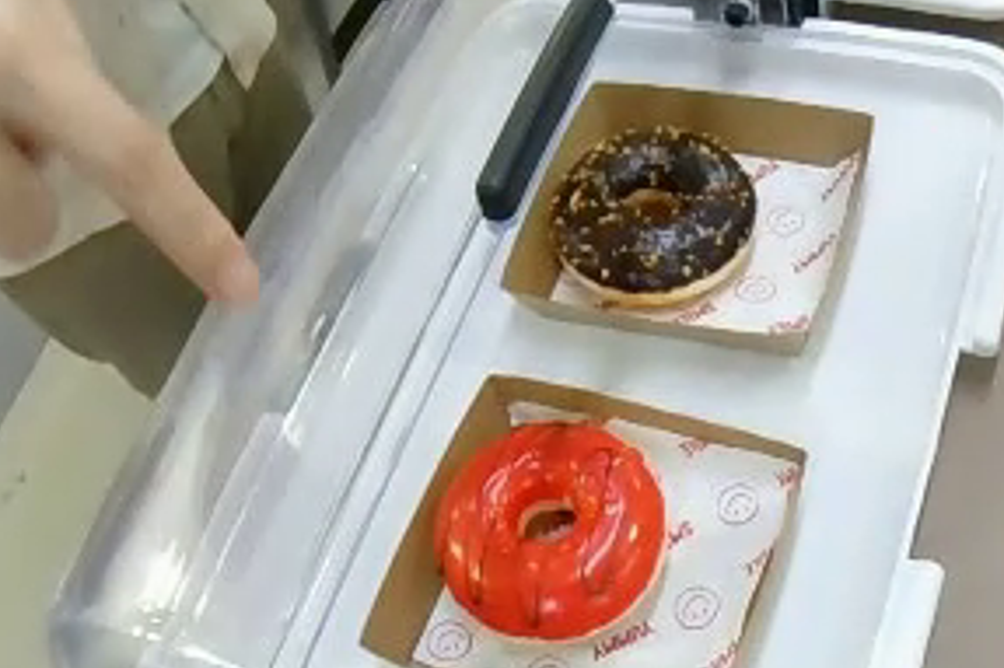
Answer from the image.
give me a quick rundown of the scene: Two ring donuts, one with dark chocolate icing and one with glossy red icing, each sit in a cardboard tray lined with printed paper. The trays are on a white surface with a clear plastic cover along the left side. A hand reaches in from the upper left with a finger pointing down.
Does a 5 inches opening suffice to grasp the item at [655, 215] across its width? Yes
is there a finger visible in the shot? Yes, on the left.
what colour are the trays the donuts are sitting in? The trays are brown.
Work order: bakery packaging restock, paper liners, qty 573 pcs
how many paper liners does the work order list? 573 pcs
